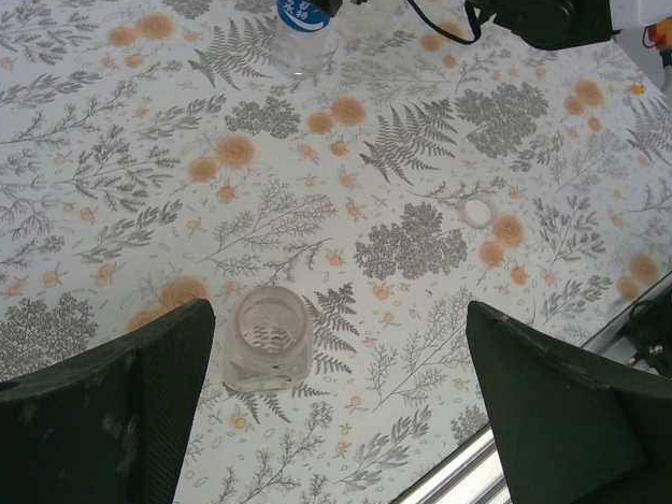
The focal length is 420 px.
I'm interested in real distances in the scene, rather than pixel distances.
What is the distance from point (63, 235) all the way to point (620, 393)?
45.2 cm

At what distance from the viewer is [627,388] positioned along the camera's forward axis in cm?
7.0

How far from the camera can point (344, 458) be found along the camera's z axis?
14.81 inches

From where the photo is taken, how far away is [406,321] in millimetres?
432

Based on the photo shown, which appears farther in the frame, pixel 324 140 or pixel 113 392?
pixel 324 140

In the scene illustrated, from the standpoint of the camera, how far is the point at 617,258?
0.510 metres

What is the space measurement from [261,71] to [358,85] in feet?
0.394

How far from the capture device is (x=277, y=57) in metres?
0.510

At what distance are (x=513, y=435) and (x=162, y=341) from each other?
0.304ft

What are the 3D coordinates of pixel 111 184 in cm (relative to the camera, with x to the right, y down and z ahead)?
(-22.8, -6.9, 42.4)

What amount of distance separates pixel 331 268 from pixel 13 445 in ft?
1.245

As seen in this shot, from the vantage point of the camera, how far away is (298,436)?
0.376m

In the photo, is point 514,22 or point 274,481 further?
point 274,481

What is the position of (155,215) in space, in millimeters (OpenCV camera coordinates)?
(-181, -37, 421)

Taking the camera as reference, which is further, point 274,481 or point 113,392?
point 274,481

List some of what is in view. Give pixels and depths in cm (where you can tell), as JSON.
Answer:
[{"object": "floral table", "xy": [124, 189], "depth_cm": 42.4}, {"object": "loose white cap", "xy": [476, 213], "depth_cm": 49.4}, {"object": "plain clear bottle", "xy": [269, 340]}]

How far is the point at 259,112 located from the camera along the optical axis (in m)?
0.487

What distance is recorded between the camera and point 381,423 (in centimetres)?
39.3
